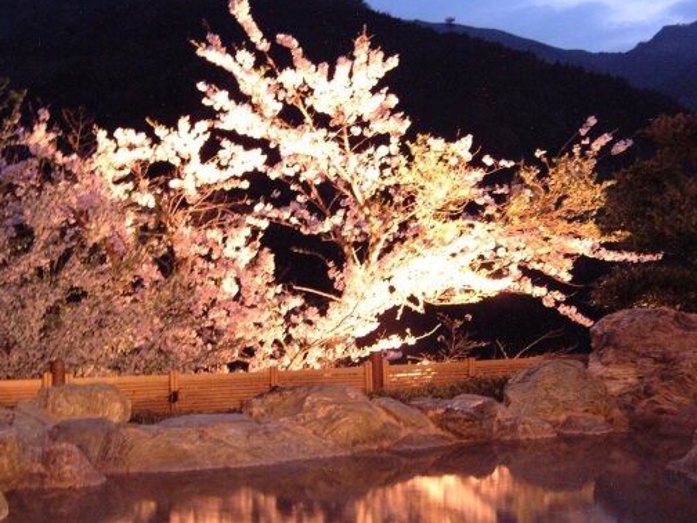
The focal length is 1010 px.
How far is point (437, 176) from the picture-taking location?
1846cm

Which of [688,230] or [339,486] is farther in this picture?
[688,230]

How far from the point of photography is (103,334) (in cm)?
1557

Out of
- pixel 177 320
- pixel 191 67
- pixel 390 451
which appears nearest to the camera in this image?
pixel 390 451

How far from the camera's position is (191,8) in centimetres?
4487

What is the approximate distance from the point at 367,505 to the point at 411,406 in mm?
5925

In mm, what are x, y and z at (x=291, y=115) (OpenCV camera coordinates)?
(-2065, -5252, 36275)

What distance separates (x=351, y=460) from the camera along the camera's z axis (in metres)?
13.1

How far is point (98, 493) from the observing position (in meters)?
10.8

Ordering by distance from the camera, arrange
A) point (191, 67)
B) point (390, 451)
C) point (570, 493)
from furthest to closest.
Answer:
point (191, 67), point (390, 451), point (570, 493)

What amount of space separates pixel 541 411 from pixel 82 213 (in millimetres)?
8549

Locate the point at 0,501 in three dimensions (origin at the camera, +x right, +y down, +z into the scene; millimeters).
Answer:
(-3240, 2235, 9444)

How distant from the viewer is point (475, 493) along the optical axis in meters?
10.4

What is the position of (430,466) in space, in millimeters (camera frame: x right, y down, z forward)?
(1024, 2555, 12523)

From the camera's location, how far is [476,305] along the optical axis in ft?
99.7

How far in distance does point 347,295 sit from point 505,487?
309 inches

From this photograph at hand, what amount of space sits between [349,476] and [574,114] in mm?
32360

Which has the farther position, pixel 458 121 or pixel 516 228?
pixel 458 121

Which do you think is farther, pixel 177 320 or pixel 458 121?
pixel 458 121

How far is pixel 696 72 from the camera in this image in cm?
6982

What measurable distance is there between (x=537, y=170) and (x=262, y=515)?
12705 mm

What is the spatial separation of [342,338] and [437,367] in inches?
71.7

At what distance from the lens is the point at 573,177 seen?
790 inches
